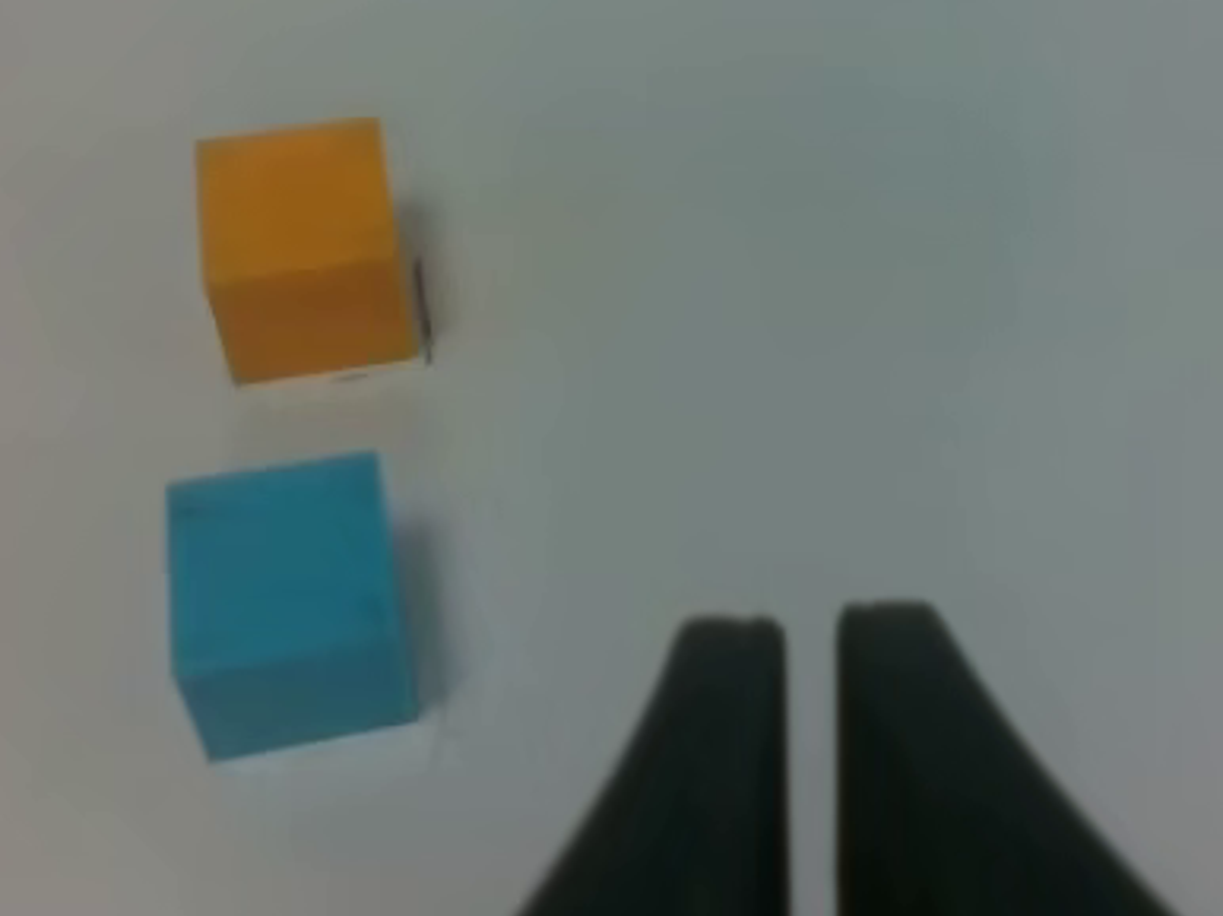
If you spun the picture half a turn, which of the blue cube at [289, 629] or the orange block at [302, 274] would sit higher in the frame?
The blue cube.

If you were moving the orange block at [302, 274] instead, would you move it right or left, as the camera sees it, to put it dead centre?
Right.

